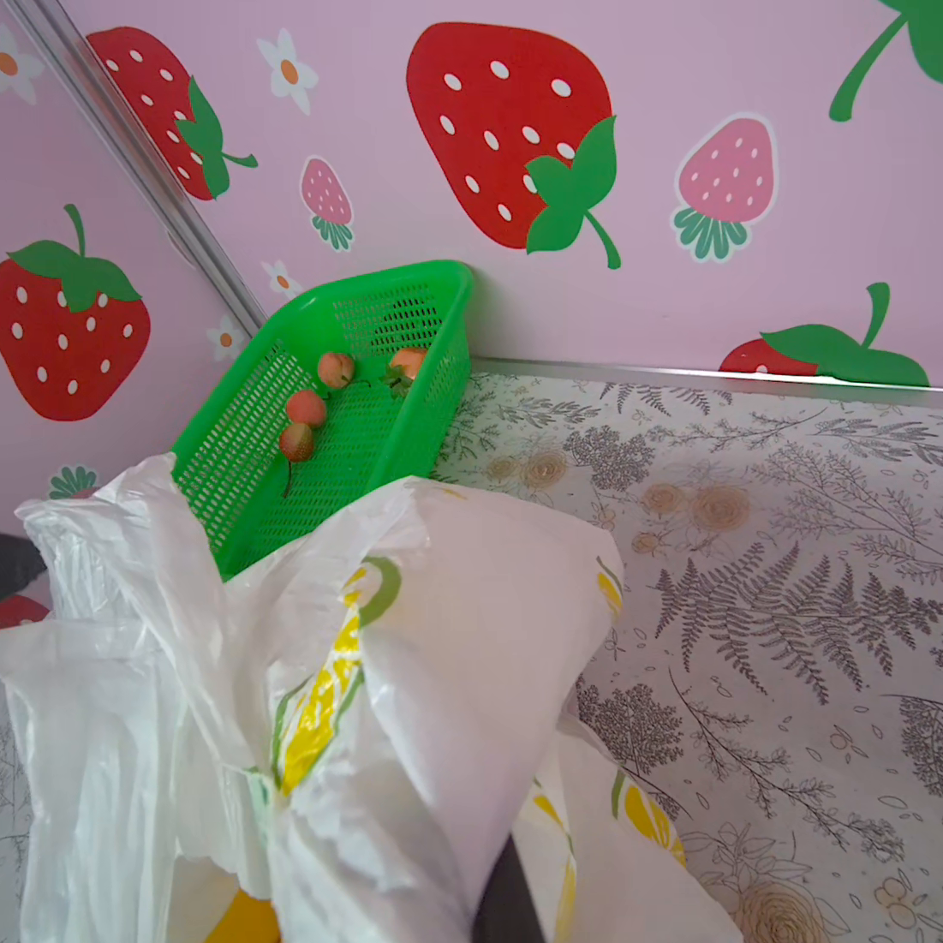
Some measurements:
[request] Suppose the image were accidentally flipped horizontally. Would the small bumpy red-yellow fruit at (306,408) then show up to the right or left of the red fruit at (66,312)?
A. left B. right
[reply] A.
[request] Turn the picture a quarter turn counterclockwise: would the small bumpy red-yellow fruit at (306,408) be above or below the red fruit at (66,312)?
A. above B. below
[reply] A.
